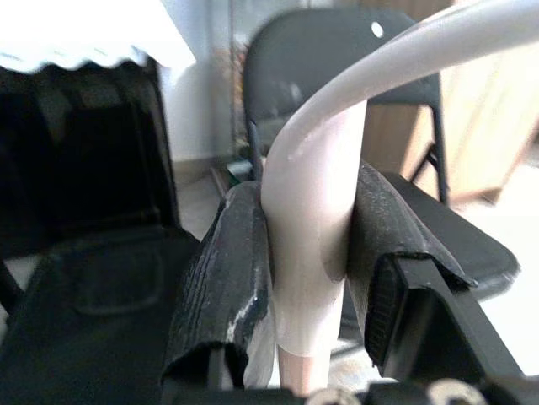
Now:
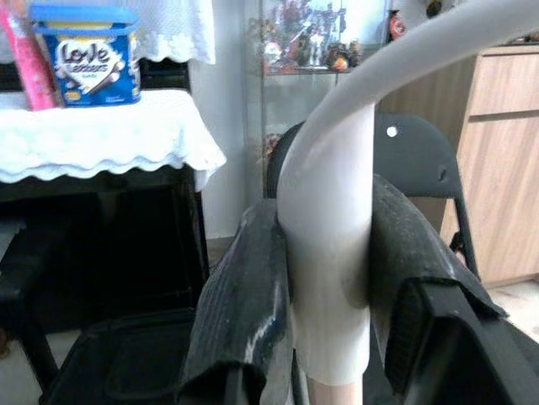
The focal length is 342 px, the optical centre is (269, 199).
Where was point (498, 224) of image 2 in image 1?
[463, 143]
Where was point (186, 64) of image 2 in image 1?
out of view
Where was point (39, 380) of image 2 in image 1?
[1, 300]
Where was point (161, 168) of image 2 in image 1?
[121, 65]
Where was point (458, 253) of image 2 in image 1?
[430, 166]
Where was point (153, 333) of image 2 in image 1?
[122, 252]
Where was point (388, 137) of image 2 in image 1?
[373, 36]
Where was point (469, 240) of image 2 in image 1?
[442, 152]
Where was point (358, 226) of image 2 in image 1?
moved
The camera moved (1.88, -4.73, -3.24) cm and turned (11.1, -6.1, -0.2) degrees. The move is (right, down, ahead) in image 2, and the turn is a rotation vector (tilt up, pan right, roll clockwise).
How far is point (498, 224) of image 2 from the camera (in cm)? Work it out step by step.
In image 1: (463, 143)
Lens distortion: small
Without the rotation = (463, 143) rotated by (-11.1, 6.1, 0.2) degrees = (512, 209)
Shift in y = 209 - 224 = -15 px
Pixels from centre = 209 - 199 = 10 px
Depth = (focal length * move down - pixels from centre * move ahead) / shift = (342 * (-4.73) - 10 * (-3.24)) / (-15) = (-1617.66 - (-32.4)) / (-15) = -1585.26 / (-15) = 105.7 cm
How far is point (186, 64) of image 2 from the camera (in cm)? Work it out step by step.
In image 1: out of view, so can't triangulate
Depth by eye ≈ 83.6 cm
